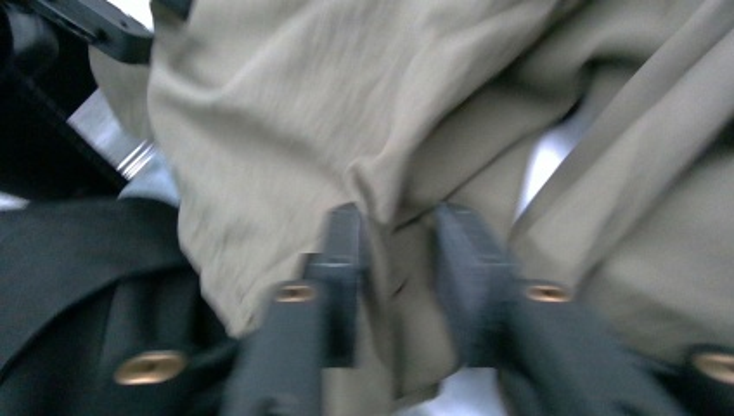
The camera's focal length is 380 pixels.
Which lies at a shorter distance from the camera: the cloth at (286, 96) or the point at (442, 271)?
It looks like the point at (442, 271) is nearer.
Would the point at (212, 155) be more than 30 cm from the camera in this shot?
no
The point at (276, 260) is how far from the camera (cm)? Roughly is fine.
Roughly 13 cm.
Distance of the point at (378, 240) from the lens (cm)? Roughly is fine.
Somewhere near 10 cm.
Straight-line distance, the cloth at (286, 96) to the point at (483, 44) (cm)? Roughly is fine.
Straight line: 8 cm.
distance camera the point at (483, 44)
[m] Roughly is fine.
Roughly 0.10 m from the viewpoint.
